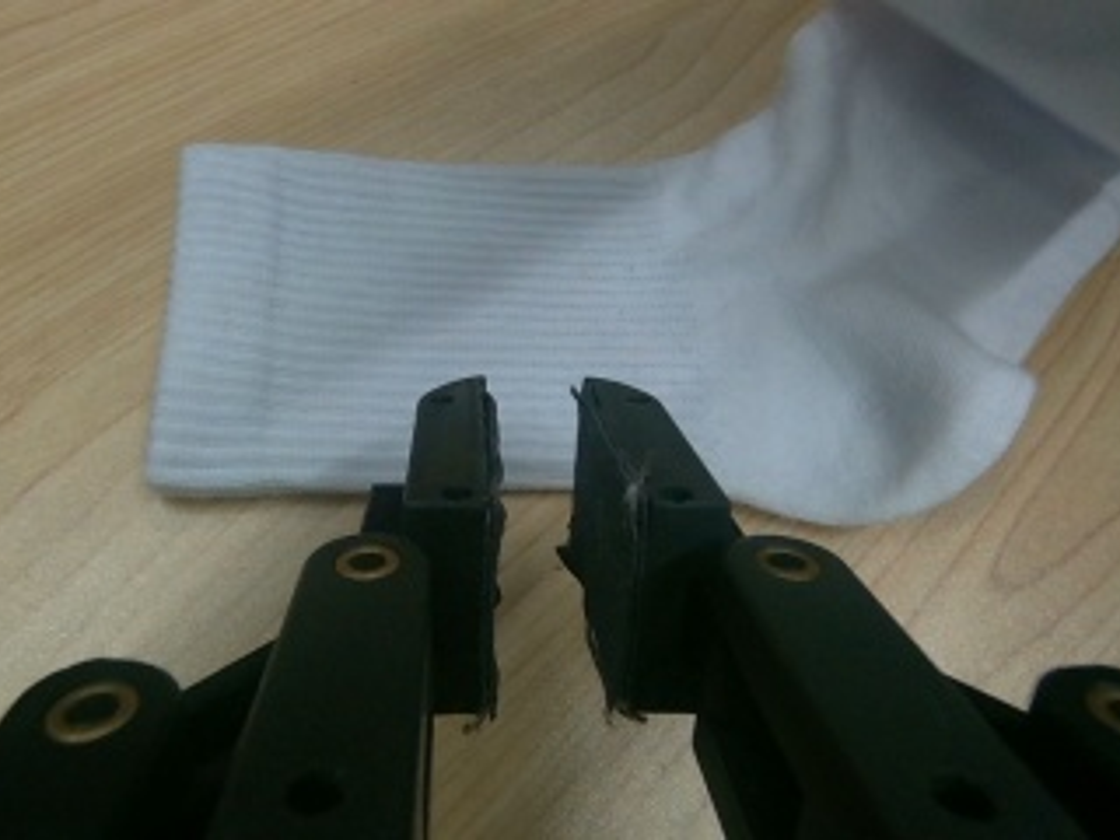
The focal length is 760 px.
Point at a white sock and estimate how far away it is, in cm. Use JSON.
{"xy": [509, 285], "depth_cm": 14.6}
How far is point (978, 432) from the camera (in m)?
0.12
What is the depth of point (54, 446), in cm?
13.1
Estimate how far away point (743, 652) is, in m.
0.06
